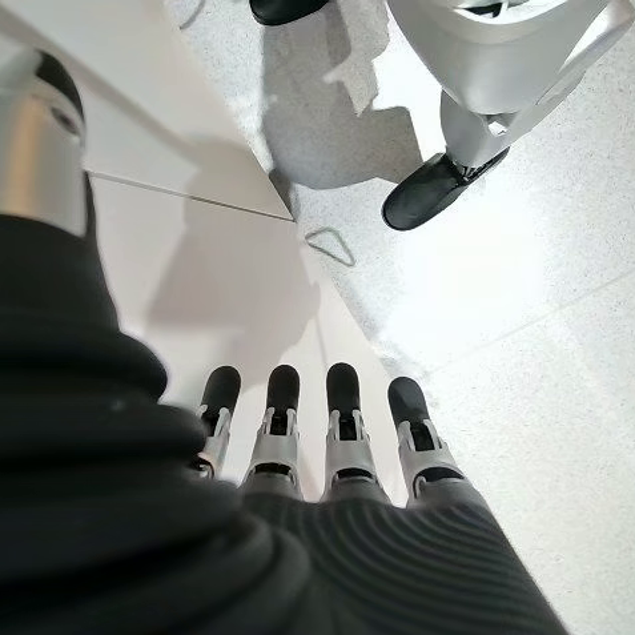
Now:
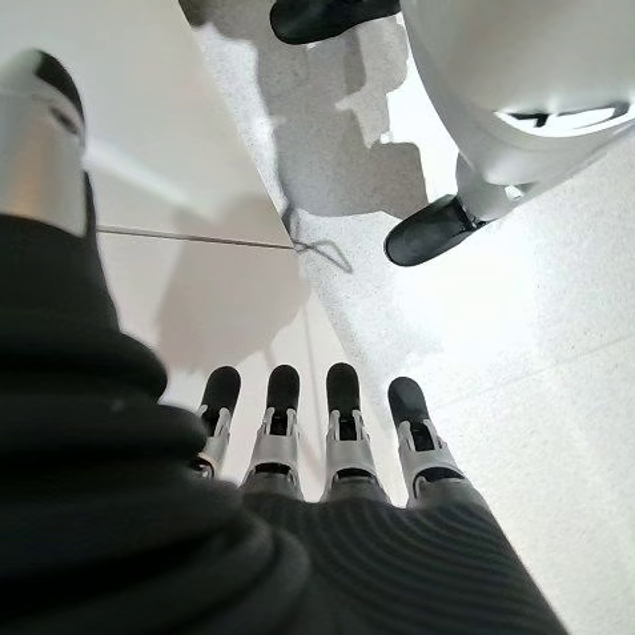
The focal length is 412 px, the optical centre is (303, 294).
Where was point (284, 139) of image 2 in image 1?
[274, 118]
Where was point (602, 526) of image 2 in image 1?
[619, 460]
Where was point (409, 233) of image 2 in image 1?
[405, 196]
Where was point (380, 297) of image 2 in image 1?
[382, 262]
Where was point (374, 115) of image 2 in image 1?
[360, 84]
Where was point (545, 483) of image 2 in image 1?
[559, 425]
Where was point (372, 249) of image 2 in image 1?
[369, 216]
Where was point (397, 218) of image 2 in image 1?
[392, 183]
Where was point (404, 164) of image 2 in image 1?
[393, 129]
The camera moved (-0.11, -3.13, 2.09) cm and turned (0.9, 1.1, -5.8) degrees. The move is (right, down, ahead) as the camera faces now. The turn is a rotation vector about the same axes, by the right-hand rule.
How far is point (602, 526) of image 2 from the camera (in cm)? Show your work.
In image 1: (619, 460)
Lens distortion: too large to triangulate
Depth by eye ≈ 57.7 cm
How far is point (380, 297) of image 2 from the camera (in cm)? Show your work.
In image 1: (382, 262)
Lens distortion: small
With the camera's turn undone = (382, 262) rotated by (-0.9, -1.1, 5.8) degrees = (376, 276)
Shift in y = 276 - 297 = -21 px
Pixels from centre = 276 - 294 = -18 px
Depth = (focal length · move down - pixels from centre · move ahead) / shift = (412 · (-3.13) - (-18) · 2.09) / (-21) = (-1289.56 - (-37.62)) / (-21) = -1251.94 / (-21) = 59.6 cm
